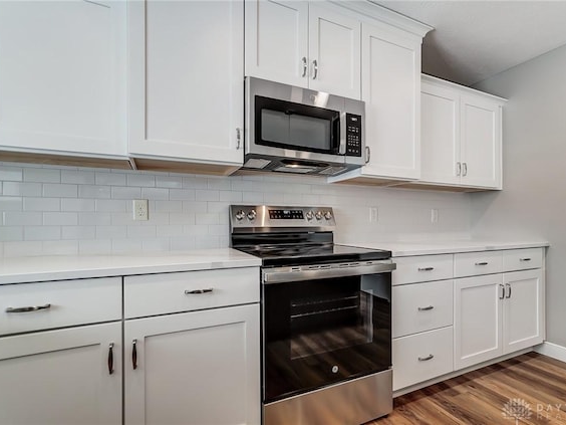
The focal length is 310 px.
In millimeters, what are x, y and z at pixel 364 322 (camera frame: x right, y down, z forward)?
(451, 602, 1698)

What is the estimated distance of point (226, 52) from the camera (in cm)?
160

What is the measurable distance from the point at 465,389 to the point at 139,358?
198 cm

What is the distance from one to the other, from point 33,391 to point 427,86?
9.34 feet

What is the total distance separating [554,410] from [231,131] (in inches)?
95.1

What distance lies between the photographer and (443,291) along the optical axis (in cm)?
200

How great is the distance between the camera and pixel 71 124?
1.36 metres

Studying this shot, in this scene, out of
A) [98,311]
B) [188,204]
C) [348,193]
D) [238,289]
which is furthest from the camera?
[348,193]

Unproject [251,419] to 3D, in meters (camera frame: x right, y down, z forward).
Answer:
(-0.14, 0.94, 1.42)

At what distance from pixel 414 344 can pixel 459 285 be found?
1.73 ft

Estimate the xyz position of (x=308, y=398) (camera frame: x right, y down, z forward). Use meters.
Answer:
(0.13, 0.90, 1.51)

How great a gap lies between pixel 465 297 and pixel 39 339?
7.67 ft

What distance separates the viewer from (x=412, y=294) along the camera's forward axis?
74.3 inches

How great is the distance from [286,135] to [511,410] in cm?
204

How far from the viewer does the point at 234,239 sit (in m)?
1.96

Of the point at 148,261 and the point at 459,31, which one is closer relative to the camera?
the point at 148,261

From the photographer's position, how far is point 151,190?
184 centimetres

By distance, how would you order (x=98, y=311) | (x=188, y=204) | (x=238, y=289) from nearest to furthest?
1. (x=98, y=311)
2. (x=238, y=289)
3. (x=188, y=204)

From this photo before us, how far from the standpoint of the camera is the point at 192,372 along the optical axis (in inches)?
52.4

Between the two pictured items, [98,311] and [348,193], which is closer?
[98,311]

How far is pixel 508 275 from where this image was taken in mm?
2321

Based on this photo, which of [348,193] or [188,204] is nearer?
[188,204]

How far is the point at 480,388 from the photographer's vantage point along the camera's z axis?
1.99 meters
